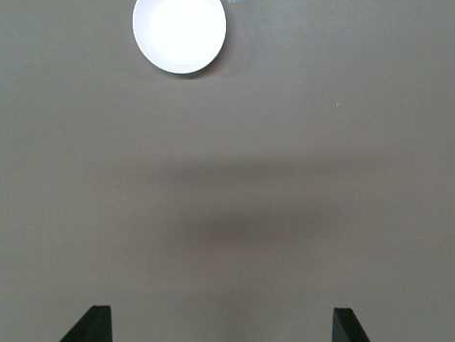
the 3d offset from hand to the pink bowl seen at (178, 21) in hand frame
(Unit: millimeters)
84 mm to the left, 237 mm up and 368 mm forward to get there.
